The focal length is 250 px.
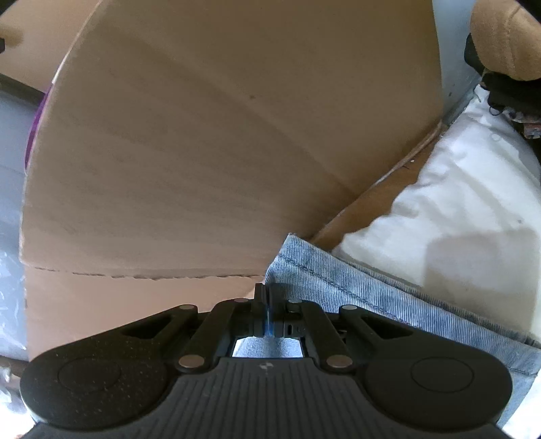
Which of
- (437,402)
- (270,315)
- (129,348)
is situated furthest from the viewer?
(270,315)

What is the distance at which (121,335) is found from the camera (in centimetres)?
6.0

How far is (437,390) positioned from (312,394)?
0.103 ft

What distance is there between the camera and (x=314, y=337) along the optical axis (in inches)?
2.81

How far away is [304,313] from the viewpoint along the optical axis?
91 millimetres

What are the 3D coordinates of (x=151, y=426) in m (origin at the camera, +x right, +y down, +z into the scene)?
(-0.023, 0.038, 0.032)

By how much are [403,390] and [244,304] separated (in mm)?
71

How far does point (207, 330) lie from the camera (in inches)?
2.85

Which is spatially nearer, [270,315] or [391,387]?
[391,387]

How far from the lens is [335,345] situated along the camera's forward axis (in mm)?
65

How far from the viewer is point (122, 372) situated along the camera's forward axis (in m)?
0.05

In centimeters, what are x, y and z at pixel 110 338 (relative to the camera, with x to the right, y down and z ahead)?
(-4.8, 3.2, 5.8)

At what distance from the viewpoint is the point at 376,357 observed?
0.06 m

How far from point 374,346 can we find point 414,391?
21mm

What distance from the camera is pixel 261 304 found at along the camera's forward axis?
0.338 feet

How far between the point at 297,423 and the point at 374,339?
3.7 centimetres

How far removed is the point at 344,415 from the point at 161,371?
1.71 inches

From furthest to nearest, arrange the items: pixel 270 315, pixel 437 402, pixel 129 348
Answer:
pixel 270 315, pixel 129 348, pixel 437 402

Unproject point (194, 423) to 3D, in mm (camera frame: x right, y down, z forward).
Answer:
(-15, 38, 37)

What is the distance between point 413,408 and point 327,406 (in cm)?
2.0

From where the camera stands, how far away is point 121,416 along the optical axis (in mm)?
34

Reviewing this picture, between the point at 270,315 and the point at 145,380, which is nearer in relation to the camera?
the point at 145,380
